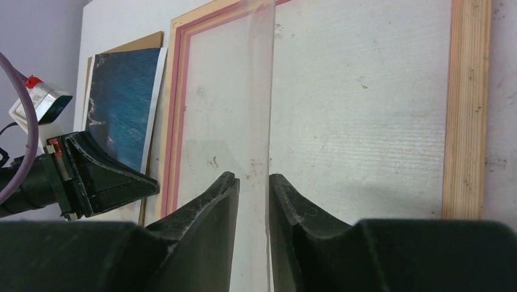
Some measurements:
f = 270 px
Are the gripper fingertips closer than 11 cm to the brown backing board at (470, 13)? Answer: nope
